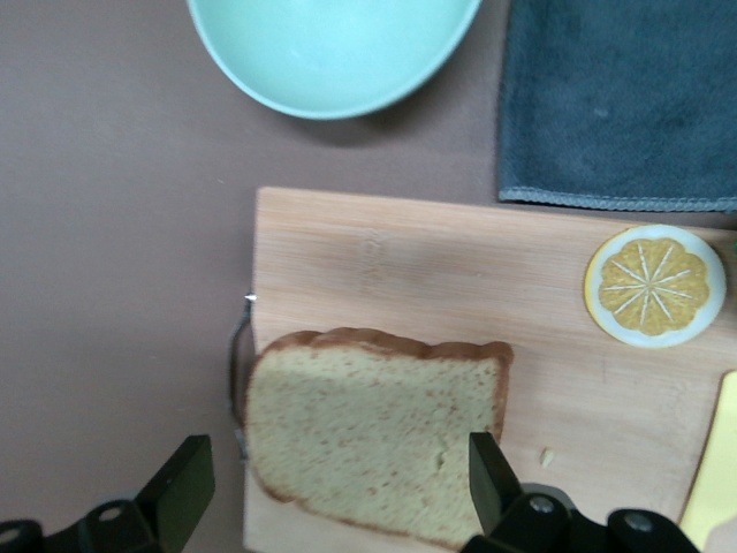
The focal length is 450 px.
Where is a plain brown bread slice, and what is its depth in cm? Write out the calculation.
Location: (362, 415)
Opposite edges: (358, 524), (385, 333)
Size in the image = sqrt((385 - 358)**2 + (524 - 333)**2) = 193 px
Physical size ~ 11.2 cm
Distance = focal length * physical size / size in the image = 450 * 11.2 / 193 = 26.1 cm
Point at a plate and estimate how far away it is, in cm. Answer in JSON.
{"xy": [311, 58], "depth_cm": 22.7}
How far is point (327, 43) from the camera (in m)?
0.23
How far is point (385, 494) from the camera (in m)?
0.25
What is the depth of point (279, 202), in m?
0.25
